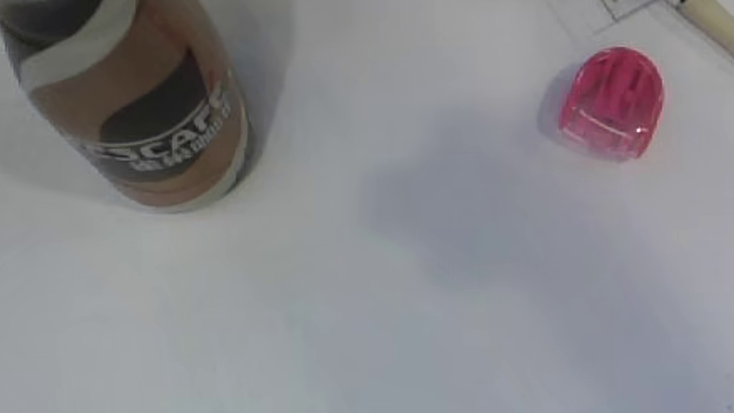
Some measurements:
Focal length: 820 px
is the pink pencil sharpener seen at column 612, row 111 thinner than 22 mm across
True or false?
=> false
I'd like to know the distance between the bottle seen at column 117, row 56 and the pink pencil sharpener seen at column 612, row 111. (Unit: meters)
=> approx. 0.179 m
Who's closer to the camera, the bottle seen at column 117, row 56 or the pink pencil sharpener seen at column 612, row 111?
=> the bottle
